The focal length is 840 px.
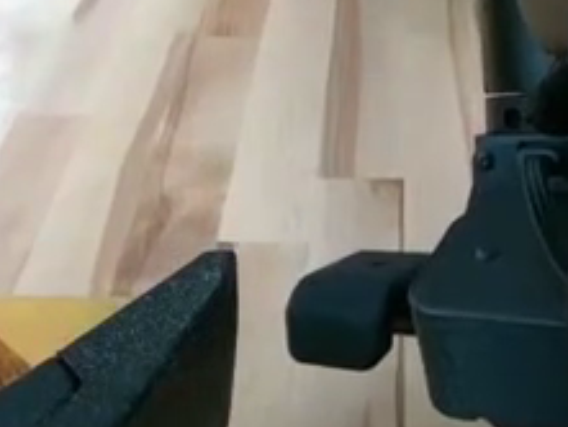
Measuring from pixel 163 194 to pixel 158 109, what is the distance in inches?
2.83

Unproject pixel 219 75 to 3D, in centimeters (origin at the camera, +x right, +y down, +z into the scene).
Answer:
(-3.8, -8.2, 49.3)

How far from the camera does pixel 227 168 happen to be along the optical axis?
435 mm

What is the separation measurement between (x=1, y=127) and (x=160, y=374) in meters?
0.433

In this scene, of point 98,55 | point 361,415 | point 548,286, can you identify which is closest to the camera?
point 548,286

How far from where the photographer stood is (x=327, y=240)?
0.393m

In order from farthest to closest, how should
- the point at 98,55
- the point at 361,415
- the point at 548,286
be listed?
the point at 98,55 → the point at 361,415 → the point at 548,286

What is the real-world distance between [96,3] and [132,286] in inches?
10.16

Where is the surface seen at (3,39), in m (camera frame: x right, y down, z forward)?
(-0.181, -0.113, 0.541)

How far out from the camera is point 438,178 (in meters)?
0.414

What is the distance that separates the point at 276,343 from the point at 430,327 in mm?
177

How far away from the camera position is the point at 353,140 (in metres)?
0.440

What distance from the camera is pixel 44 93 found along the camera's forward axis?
49.5 cm

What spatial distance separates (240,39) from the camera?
51.8 centimetres

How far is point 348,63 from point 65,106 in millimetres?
167

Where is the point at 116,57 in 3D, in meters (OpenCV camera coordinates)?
(-0.103, -0.097, 0.516)

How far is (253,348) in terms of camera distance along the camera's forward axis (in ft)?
1.164

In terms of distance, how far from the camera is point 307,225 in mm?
401

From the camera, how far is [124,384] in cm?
7.2

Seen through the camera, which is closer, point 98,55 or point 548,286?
point 548,286
